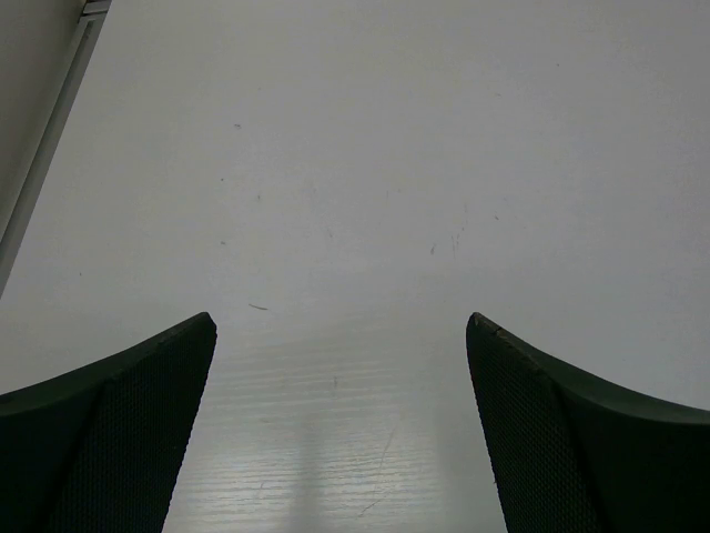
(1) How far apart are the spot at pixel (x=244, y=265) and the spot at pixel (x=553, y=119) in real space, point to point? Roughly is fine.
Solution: Estimated: 25 cm.
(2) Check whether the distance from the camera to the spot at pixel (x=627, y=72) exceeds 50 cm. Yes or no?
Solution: no
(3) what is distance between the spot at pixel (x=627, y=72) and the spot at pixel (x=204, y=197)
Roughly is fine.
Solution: The distance is about 34 cm.
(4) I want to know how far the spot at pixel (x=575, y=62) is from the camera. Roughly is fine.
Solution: I'd estimate 35 cm.
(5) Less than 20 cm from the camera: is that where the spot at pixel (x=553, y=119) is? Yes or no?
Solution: no
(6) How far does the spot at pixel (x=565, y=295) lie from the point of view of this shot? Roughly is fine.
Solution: Roughly 25 cm.
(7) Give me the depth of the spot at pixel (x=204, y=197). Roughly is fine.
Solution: Estimated at 31 cm.
